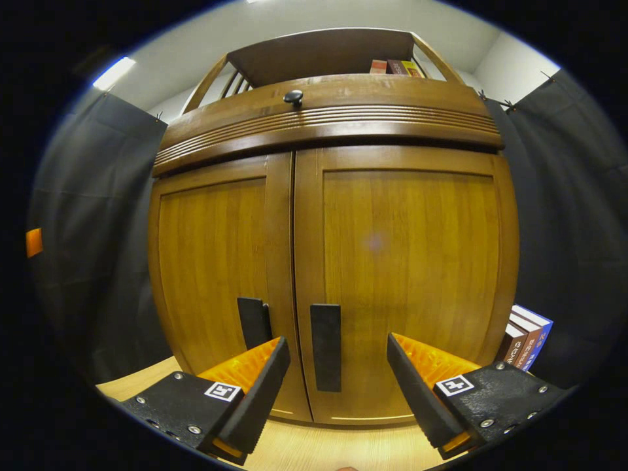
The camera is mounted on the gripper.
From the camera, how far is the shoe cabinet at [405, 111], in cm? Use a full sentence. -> The z-distance from the camera to the shoe cabinet at [405, 111] is 21 cm.
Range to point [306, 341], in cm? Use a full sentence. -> Relative to the camera, point [306, 341] sits at a depth of 25 cm.
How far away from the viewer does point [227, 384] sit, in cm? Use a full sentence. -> From where the picture was taken, point [227, 384] is about 7 cm away.
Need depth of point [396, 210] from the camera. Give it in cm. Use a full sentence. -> The camera is separated from point [396, 210] by 22 cm.
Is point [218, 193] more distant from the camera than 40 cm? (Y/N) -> N
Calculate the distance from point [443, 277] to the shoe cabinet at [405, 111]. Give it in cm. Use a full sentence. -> Point [443, 277] and the shoe cabinet at [405, 111] are 24 cm apart.
